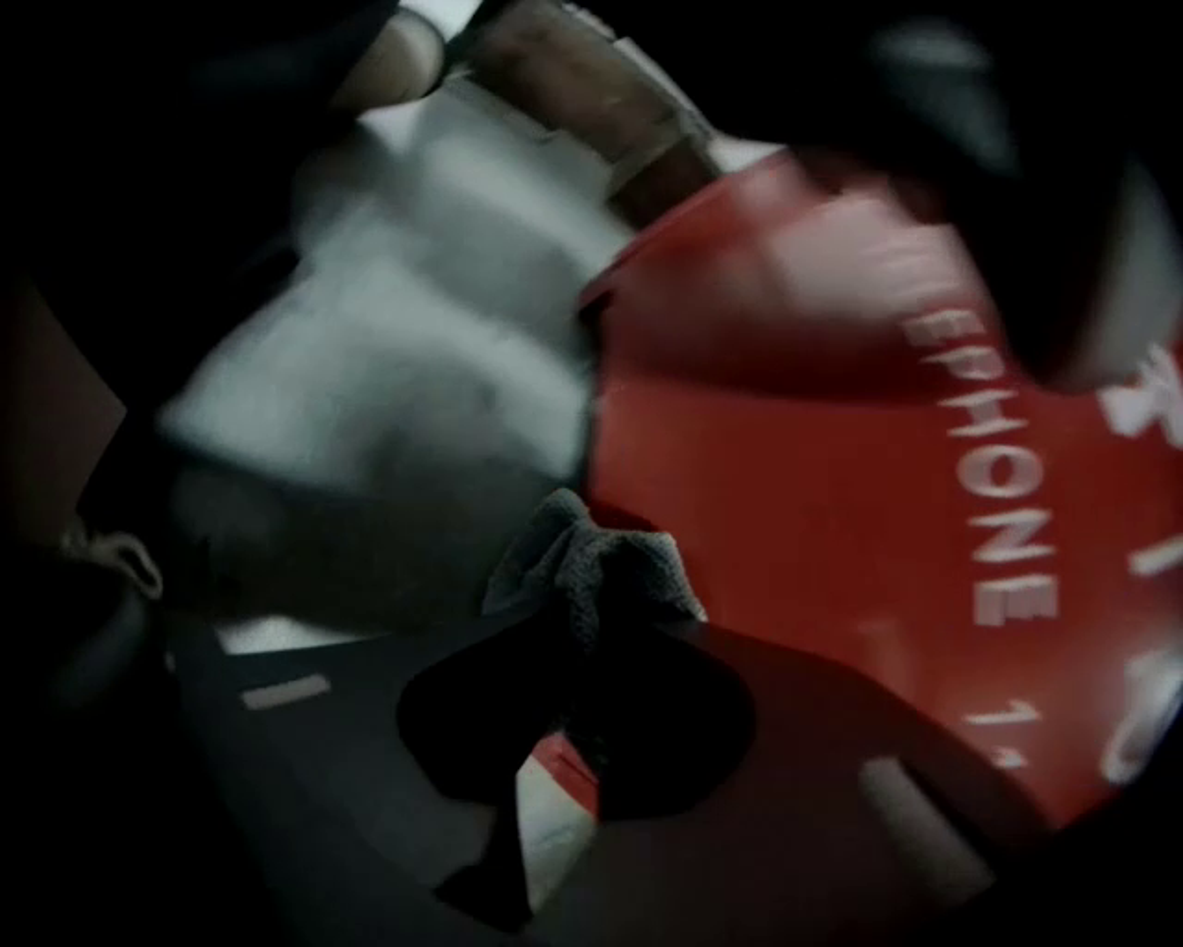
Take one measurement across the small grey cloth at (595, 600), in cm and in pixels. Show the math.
Physical size ≈ 4.3 cm
Edges: (582, 642), (619, 531)
Apparent size = √((619 − 582)² + (642 − 531)²) = 117 px
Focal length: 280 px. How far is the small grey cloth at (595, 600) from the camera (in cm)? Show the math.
Distance = focal length × physical size / apparent size = 280 × 4.3 / 117 = 10.3 cm
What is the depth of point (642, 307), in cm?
15.3
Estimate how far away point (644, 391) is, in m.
0.14
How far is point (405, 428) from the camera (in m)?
0.12
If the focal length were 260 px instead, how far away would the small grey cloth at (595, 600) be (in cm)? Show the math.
Distance = focal length × physical size / apparent size = 260 × 4.3 / 117 = 9.6 cm
